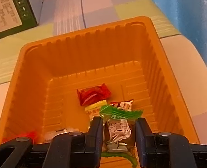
What distance separates the spot at (185, 4) from the camera? Give it in inches. -> 32.7
Assess if the spot at (58, 62) is at a larger distance from the camera than the green packet located at (118, 125). Answer yes or no. -> yes
distance from camera to the spot at (9, 11)? Give it in inches. -> 20.7
In the actual world, the spot at (194, 116) is how far from the green packet located at (118, 125)? Give it in inches. -> 7.6
depth from camera for the spot at (118, 100)
Give it in inches. -> 13.6
The spot at (194, 116) — depth? Give it in inches. -> 11.6
What depth does the camera see the spot at (45, 18) at? Give it in inches. -> 22.9
In this picture, how far from the camera is the spot at (166, 49)? Give it in inches. -> 15.8
